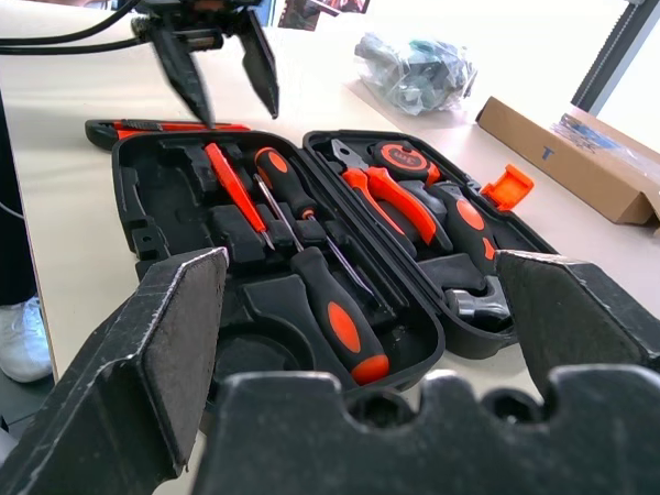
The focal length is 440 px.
**In this picture, how far from the camera is the surface at (267, 356)?**
212mm

**How far does the surface at (128, 304) lie from the point of view of this shot?**
68mm

**For this image, is the surface at (372, 96) less than 940mm away from the camera?**
Yes

**Give an estimate of the distance between the surface at (256, 223) and the surface at (572, 121).**
545mm

**What's the distance from my viewpoint to the surface at (572, 121)?**
615mm

